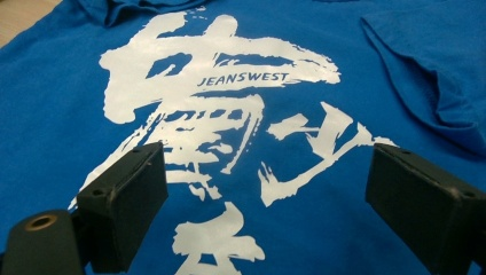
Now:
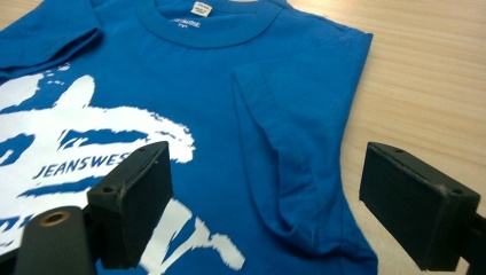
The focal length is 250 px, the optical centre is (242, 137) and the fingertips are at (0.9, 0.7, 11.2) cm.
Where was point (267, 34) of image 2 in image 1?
out of view
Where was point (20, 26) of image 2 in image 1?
out of view
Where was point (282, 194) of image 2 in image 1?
[440, 108]
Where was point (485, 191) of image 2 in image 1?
out of view
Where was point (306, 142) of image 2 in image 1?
[452, 73]
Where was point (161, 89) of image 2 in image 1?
[297, 28]
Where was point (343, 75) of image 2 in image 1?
[479, 22]
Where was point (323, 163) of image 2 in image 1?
[475, 88]
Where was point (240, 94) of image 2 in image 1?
[374, 35]
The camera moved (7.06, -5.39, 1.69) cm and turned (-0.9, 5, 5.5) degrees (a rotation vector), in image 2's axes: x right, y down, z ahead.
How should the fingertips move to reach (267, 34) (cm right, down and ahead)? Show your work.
Same point in image 1: out of view, so can't triangulate
Depth ≈ 19.4 cm
Right of the camera = (x - centre x) × depth / focal length = (267 - 242) × 19.4 / 250 = 1.9 cm
Down from the camera = (y - centre y) × depth / focal length = (34 - 137) × 19.4 / 250 = -8.0 cm
Offset = (right, down, depth) - fingertips = (1.9, -8.0, 19.4) - (0.9, 0.7, 11.2) = (1.0, -8.7, 8.2) cm
Would closing now pinch that exact spot? no
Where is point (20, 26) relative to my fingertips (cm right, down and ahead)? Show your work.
Same point in image 1: out of view, so can't triangulate
Depth ≈ 20.4 cm
Right of the camera ≈ -18.3 cm
Down from the camera ≈ -9.1 cm
Offset = (right, down, depth) - fingertips = (-18.3, -9.1, 20.4) - (0.9, 0.7, 11.2) = (-19.2, -9.8, 9.2) cm
Would closing now pinch that exact spot? no
